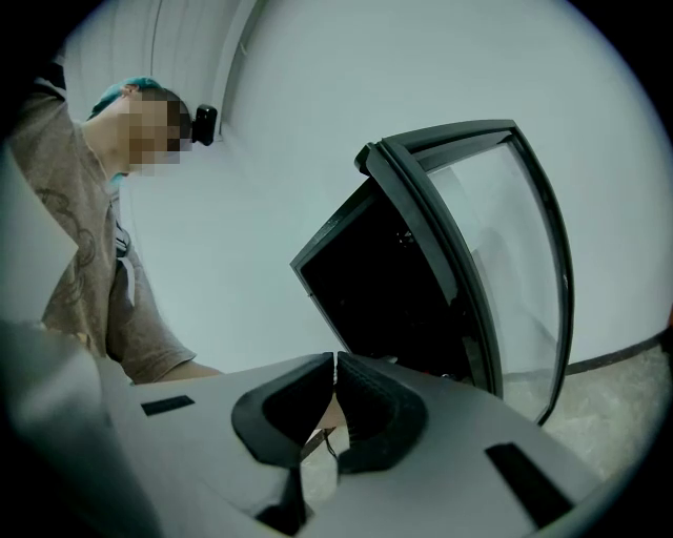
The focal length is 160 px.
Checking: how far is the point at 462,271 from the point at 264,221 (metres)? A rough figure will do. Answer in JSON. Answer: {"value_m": 1.20}
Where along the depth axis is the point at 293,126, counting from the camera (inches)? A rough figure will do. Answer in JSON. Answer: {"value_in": 26}
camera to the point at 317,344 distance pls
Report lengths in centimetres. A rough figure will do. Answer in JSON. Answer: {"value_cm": 103}
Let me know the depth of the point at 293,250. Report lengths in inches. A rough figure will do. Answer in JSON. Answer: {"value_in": 42}
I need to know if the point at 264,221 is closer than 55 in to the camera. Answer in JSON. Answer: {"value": true}
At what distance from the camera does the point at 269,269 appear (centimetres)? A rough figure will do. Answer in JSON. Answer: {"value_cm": 100}
